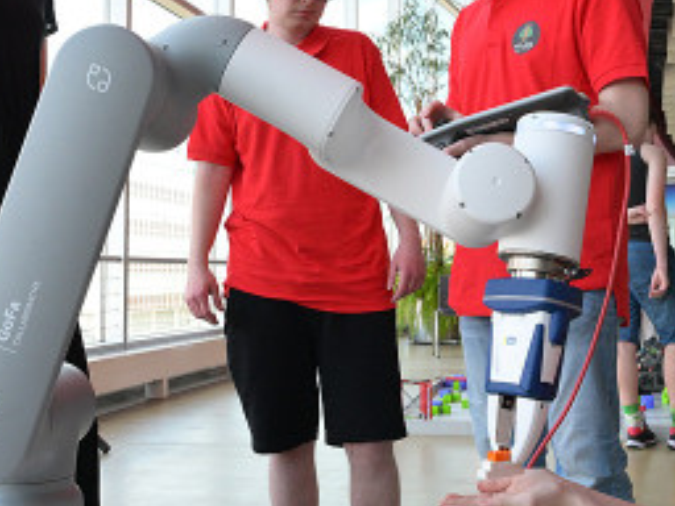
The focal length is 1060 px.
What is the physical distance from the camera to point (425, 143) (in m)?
0.87

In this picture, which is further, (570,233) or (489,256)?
(489,256)

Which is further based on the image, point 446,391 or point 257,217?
point 446,391

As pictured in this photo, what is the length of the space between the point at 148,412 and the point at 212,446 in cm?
116

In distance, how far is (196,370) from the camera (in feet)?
21.1

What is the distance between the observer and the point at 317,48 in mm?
2075

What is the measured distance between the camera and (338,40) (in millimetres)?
2088

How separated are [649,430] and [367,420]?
268cm

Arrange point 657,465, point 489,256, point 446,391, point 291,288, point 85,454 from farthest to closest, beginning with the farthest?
point 446,391 → point 657,465 → point 291,288 → point 489,256 → point 85,454

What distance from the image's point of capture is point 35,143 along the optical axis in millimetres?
836

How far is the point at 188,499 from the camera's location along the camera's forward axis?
3.37 metres

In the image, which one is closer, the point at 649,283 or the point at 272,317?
the point at 272,317

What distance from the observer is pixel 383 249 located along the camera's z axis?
2094 mm

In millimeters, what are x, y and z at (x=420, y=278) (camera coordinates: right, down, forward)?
(176, 52, 2250)

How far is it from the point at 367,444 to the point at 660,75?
874 cm

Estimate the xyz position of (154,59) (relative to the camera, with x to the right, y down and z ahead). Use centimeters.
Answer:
(-15, -16, 84)

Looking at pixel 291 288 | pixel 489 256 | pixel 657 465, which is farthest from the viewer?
pixel 657 465

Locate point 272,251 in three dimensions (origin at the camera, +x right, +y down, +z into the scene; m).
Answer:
(-0.12, 0.00, 2.04)

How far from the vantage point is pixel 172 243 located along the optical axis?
668 cm

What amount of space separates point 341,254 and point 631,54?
724mm

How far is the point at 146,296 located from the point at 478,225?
5.63m

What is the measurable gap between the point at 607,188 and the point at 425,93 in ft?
25.5

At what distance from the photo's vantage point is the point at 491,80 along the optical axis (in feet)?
5.62
